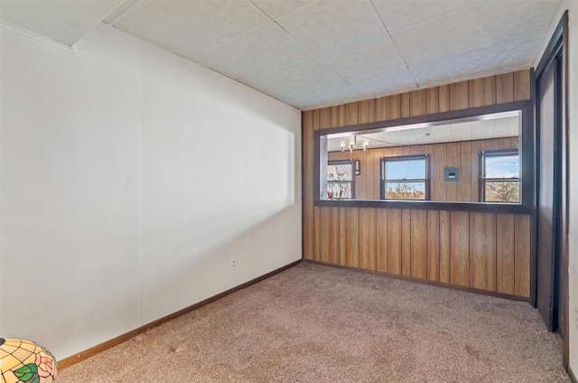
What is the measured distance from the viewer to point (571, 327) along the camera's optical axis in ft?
5.29

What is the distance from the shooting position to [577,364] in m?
1.52

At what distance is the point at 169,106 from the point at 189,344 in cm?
198

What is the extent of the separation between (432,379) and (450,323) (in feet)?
2.81

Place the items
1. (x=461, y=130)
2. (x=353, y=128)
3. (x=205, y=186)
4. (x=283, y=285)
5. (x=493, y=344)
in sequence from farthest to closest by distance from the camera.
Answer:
(x=461, y=130), (x=353, y=128), (x=283, y=285), (x=205, y=186), (x=493, y=344)

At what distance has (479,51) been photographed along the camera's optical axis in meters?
2.38

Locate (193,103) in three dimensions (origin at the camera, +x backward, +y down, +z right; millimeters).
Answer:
(-2600, -854, -924)

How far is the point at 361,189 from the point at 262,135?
501cm

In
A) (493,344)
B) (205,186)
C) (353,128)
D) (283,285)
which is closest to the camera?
(493,344)

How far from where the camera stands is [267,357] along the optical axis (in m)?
1.87

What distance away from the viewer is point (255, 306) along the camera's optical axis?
2676 millimetres

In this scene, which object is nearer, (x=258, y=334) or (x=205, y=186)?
(x=258, y=334)

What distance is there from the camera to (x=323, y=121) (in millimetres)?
4109

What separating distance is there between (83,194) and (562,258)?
3464 millimetres

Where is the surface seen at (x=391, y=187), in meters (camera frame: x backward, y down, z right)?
(-7.43, -0.11, 2.84)

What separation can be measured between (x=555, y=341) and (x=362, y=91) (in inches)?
116

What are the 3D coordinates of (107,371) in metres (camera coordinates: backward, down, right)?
(-1.72, 1.16, -1.16)

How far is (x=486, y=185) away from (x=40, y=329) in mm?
7639

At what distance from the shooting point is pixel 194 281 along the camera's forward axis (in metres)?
2.61

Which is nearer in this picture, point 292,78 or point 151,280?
point 151,280

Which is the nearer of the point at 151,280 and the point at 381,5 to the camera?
the point at 381,5

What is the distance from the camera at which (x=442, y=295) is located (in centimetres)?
295

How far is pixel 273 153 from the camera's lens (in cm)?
369
